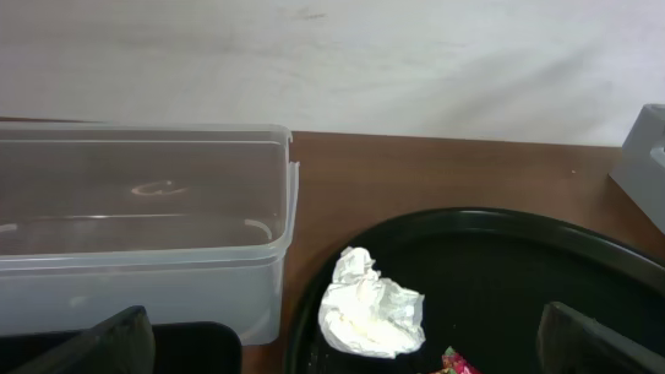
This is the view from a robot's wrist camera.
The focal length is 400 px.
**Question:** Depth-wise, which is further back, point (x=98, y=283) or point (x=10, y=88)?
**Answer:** Point (x=10, y=88).

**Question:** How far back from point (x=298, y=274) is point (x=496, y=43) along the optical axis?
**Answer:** 19.8 cm.

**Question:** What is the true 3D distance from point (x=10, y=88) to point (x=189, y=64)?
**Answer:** 27.5 cm.

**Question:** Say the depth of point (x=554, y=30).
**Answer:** 54.6 cm.

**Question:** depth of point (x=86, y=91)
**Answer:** 60.9 cm.

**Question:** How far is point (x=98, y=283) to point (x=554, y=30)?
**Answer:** 61.5 cm.

